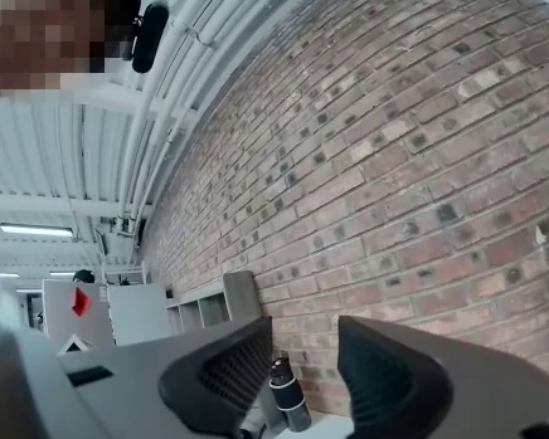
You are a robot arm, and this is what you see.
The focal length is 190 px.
Pixel (219, 331) is at a depth of 8 cm.
Pixel (207, 306) sits 82 cm from the camera.
Pixel (285, 58) lies at a distance from pixel (317, 63) of about 24 cm.
Going straight from pixel (219, 331) to pixel (207, 306) covers 86 cm.
Of pixel (241, 252) and pixel (317, 63), the more distant from the viewpoint is pixel (241, 252).
Of pixel (229, 225) and pixel (136, 322), the one farther from the camera is pixel (136, 322).
In camera coordinates, pixel (285, 58) has a depth of 73 cm.
Taking depth into account, pixel (229, 225) and pixel (136, 322) are 127 cm apart.
